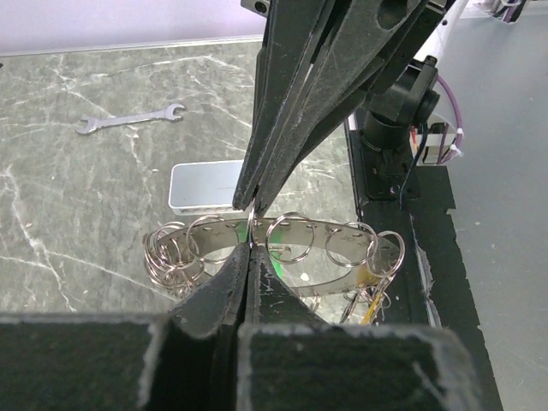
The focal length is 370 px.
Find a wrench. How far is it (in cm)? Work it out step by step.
Location: (163, 115)
Endpoints: (86, 125), (175, 113)
Apparent size = sqrt((175 - 86)^2 + (125 - 113)^2) = 90 px
Actual size ≈ 14.3 cm
Depth = focal length * actual size / apparent size = 370 * 14.3 / 90 = 58.8 cm
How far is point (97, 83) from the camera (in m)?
0.625
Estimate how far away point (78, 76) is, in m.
0.635
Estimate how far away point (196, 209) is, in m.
0.487
